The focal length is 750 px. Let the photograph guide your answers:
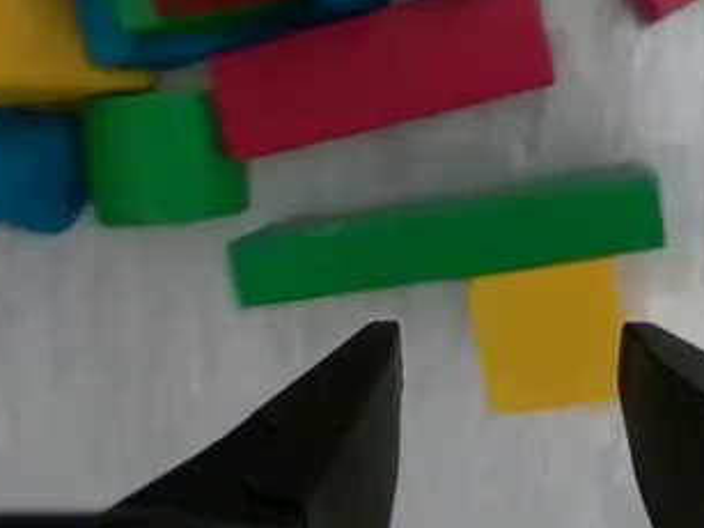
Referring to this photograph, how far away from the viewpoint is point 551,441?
183mm

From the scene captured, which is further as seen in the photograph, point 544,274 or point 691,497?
point 544,274

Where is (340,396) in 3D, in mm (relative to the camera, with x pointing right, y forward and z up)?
(-1, 80, -14)

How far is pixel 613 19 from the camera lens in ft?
0.517

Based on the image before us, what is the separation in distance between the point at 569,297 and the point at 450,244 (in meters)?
0.026

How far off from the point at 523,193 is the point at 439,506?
3.60 inches

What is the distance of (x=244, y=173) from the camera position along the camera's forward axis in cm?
18.3

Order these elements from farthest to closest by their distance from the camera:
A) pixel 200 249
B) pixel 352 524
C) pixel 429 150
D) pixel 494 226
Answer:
1. pixel 200 249
2. pixel 429 150
3. pixel 494 226
4. pixel 352 524

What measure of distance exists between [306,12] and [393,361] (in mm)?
87

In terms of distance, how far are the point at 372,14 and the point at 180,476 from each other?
0.373 ft

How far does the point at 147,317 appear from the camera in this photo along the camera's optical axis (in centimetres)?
20.5

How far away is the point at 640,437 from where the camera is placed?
0.308ft

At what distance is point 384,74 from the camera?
15.6 cm

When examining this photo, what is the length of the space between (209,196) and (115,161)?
0.022m

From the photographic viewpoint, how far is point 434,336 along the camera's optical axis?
0.185m

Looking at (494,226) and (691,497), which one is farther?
(494,226)

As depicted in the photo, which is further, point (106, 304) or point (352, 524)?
point (106, 304)

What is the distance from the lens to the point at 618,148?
163 millimetres

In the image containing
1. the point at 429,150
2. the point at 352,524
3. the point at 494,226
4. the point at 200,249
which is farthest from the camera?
the point at 200,249

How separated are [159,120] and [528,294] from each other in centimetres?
8.9

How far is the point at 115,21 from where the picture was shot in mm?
156

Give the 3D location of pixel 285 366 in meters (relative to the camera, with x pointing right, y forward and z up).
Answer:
(-0.016, 0.198, -0.026)

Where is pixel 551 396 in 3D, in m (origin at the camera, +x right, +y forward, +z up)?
(0.041, 0.151, -0.027)
